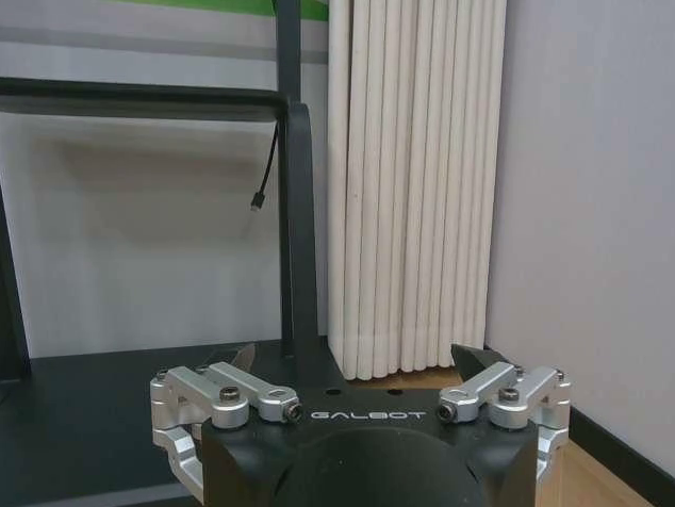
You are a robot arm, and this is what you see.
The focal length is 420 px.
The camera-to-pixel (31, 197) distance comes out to 803 mm.
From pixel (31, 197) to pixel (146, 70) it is 335 mm.
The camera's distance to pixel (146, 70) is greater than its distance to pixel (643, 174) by 185 mm.
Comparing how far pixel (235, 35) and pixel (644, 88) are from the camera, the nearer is pixel (644, 88).
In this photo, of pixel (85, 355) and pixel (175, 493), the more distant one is pixel (85, 355).
